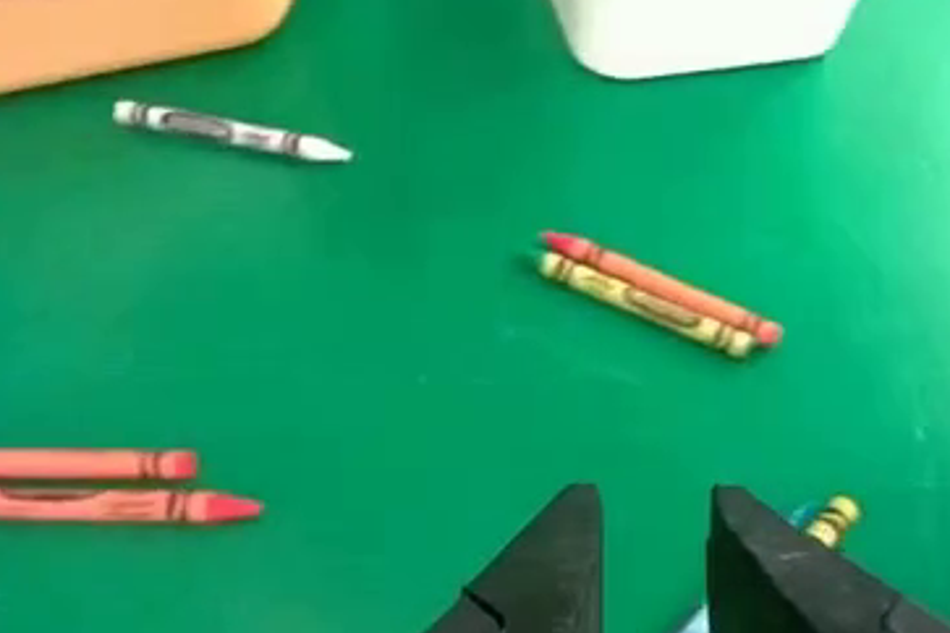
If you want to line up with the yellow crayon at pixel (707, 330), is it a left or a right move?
right

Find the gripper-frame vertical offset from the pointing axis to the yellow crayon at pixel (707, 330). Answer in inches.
down: 1.1 inches

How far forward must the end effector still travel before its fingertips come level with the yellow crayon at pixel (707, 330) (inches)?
7.2 inches

